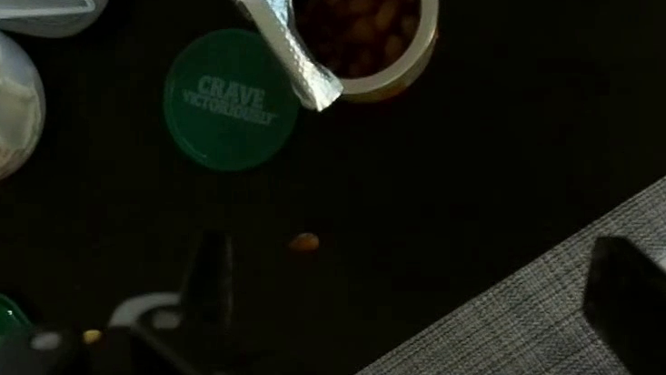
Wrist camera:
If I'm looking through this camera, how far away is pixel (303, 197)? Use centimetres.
41.1 cm.
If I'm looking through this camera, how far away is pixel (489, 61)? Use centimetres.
39.2 cm.
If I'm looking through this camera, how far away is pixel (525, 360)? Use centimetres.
39.4 cm.
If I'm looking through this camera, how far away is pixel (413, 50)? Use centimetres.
34.1 cm.
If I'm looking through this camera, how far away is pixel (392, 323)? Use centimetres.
40.5 cm.
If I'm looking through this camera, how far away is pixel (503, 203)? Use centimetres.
39.3 cm.
